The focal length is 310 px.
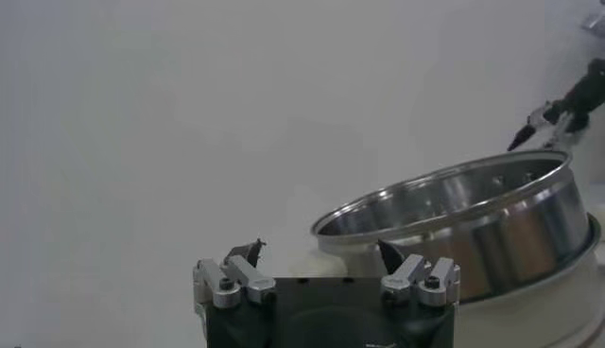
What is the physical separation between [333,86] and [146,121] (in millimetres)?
384

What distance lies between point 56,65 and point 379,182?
67.0 cm

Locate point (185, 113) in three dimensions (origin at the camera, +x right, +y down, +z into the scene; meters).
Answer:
(-0.234, -0.123, 0.614)

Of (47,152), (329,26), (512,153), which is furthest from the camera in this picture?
(329,26)

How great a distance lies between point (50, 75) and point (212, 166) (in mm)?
331

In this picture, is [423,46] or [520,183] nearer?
[520,183]

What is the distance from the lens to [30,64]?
1.825 feet

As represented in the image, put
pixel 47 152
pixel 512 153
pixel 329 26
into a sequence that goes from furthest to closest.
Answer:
pixel 329 26
pixel 47 152
pixel 512 153

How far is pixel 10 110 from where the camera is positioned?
21.76 inches

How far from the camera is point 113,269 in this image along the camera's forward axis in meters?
0.596

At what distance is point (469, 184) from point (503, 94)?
1.433ft

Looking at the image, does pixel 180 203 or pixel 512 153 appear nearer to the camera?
pixel 512 153

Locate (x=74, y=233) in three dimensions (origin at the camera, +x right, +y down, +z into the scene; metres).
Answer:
(-0.435, 0.109, 0.582)

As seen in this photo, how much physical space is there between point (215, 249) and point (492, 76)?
29.84 inches

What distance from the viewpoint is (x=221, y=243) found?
0.631 metres

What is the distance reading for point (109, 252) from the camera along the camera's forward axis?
594 millimetres

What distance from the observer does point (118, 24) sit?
583 mm

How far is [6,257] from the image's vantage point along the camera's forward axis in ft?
1.847

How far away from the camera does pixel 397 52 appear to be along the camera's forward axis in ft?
2.298

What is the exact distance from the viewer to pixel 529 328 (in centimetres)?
24.9

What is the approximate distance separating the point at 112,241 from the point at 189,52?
0.397 metres

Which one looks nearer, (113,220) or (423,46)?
(113,220)

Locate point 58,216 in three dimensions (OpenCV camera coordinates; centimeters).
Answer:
(-46.0, 7.6, 57.6)
